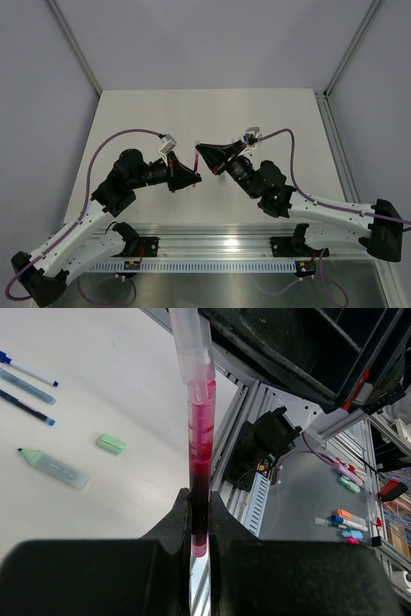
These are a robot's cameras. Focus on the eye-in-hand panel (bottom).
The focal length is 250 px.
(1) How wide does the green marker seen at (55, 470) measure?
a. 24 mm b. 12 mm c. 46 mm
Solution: a
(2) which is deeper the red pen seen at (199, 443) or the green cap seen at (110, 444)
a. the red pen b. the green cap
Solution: b
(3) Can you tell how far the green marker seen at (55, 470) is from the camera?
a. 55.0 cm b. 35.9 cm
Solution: b
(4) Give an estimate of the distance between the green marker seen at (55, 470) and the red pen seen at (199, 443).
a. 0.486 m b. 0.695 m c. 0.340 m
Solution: c
